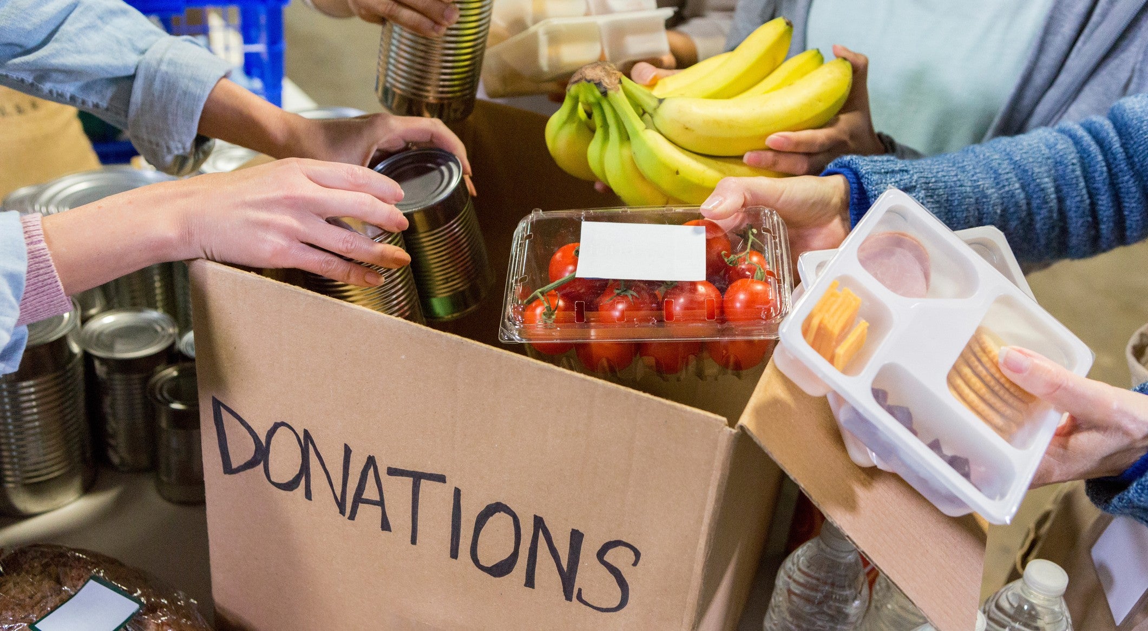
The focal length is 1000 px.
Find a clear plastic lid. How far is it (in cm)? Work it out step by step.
Position in the image: (645, 275)
Opposite edges: (507, 280), (790, 271)
Apparent span = √((790 - 507)² + (280 - 271)²) = 283 px
True span ≈ 17.6 cm
Distance from the camera = focal length × true span / apparent span = 1000 × 17.6 / 283 = 62.2 cm
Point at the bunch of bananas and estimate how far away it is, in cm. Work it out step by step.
Position in the image: (694, 117)
Opposite edges: (553, 156), (852, 73)
Apparent span = √((852 - 553)² + (156 - 73)²) = 310 px
True span ≈ 23.3 cm
Distance from the camera = focal length × true span / apparent span = 1000 × 23.3 / 310 = 75.2 cm
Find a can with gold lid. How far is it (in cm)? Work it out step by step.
Position in the image: (441, 233)
Opposite edges: (418, 150), (461, 316)
Apparent span = √((461 - 418)² + (316 - 150)²) = 171 px
True span ≈ 12.6 cm
Distance from the camera = focal length × true span / apparent span = 1000 × 12.6 / 171 = 73.7 cm
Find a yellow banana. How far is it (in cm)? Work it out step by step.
Position in the image: (748, 111)
Opposite edges: (655, 125), (847, 96)
Apparent span = √((847 - 655)² + (125 - 96)²) = 194 px
True span ≈ 14.5 cm
Distance from the camera = focal length × true span / apparent span = 1000 × 14.5 / 194 = 74.7 cm
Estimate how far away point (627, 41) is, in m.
0.888
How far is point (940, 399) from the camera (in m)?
0.503
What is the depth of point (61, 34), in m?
0.707
